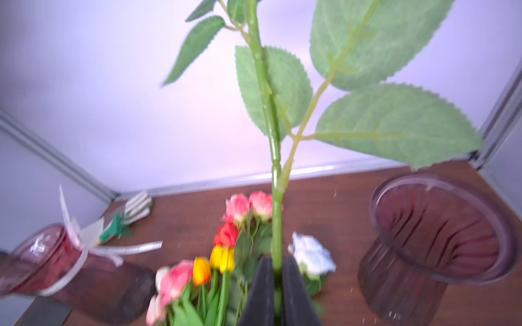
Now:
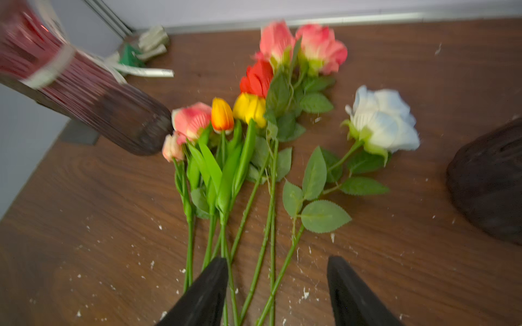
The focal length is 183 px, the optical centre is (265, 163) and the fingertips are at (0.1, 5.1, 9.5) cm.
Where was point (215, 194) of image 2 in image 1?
out of view
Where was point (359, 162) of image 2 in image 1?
[307, 286]
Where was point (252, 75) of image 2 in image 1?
[222, 233]
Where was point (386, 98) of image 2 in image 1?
[308, 241]
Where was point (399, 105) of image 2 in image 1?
[316, 244]
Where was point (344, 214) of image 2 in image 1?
out of view
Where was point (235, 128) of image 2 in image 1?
[212, 277]
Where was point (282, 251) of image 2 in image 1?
out of view
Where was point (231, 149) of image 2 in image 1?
[210, 299]
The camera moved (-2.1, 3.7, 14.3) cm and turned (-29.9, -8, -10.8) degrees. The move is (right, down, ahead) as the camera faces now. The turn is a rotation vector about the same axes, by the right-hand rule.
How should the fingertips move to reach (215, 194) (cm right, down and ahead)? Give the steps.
Same point in image 1: out of view, so can't triangulate
Depth ≈ 25.5 cm
Right of the camera ≈ -7.0 cm
Down from the camera ≈ 4.0 cm
From the fingertips = (right, down, depth) - fingertips = (-7.0, 4.0, 25.5) - (0.1, 5.1, 9.5) = (-7.1, -1.1, 16.0) cm
Would closing now pinch that exact spot? no
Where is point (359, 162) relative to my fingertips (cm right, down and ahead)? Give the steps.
Same point in image 1: (307, 286)
Lens distortion: small
Without the rotation = (307, 286) rotated by (29.9, 8, 10.8) degrees = (313, 185)
Parallax in x = 313 - 359 = -46 px
Pixels from centre = 313 - 265 = 48 px
Depth = (focal length × move right - pixels from centre × move ahead) / parallax = (183 × (-2.1) - 48 × 14.3) / (-46) = (-384.3 - 686.4) / (-46) = -1070.7 / (-46) = 23.3 cm
Right of the camera = (x - centre x) × depth / focal length = (359 - 265) × 23.3 / 183 = 12.0 cm
Down from the camera = (y - centre y) × depth / focal length = (162 - 163) × 23.3 / 183 = -0.1 cm
From the fingertips = (right, down, depth) - fingertips = (12.0, -0.1, 23.3) - (0.1, 5.1, 9.5) = (11.9, -5.2, 13.8) cm
Would closing now pinch that exact spot? no
